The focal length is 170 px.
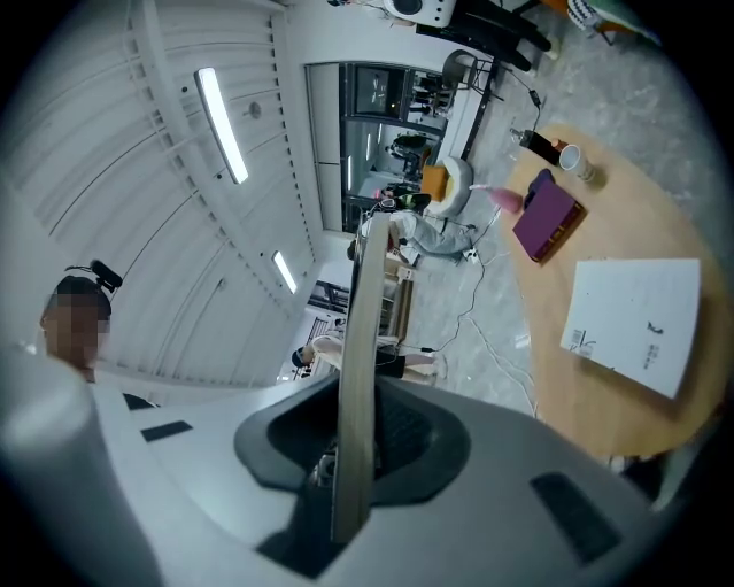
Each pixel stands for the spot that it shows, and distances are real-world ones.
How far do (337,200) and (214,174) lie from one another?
2.588 m

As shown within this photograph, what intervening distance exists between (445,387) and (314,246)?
440.3cm

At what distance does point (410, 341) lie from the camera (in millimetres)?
3318

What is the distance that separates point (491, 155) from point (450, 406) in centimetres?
251.6

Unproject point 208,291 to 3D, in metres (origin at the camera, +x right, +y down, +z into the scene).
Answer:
(-1.975, -0.037, 1.694)

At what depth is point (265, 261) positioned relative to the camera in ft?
9.101

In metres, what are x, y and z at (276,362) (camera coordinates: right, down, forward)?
(-2.211, 1.697, 3.776)

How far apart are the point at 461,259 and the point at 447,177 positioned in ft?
4.210

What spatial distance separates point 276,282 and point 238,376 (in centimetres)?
194.3

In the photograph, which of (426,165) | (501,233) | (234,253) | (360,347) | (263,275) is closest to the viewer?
(360,347)

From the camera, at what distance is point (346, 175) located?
3.077 meters

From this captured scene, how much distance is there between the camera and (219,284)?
73.75 inches

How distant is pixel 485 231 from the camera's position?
1.527 meters

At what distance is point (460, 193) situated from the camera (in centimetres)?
195.2

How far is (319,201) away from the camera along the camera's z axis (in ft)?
11.819

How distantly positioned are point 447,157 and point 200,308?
3.828 metres

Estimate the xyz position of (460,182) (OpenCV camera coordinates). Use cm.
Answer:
(120.3, -142.1, 188.2)

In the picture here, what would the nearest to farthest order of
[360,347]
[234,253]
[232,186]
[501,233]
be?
1. [360,347]
2. [501,233]
3. [232,186]
4. [234,253]

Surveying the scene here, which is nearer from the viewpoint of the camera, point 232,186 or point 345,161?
point 232,186

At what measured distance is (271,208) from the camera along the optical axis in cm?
253.5

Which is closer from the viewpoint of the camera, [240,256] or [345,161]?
[240,256]

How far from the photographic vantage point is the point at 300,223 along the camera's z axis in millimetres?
3681

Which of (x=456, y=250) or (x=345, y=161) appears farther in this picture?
(x=345, y=161)
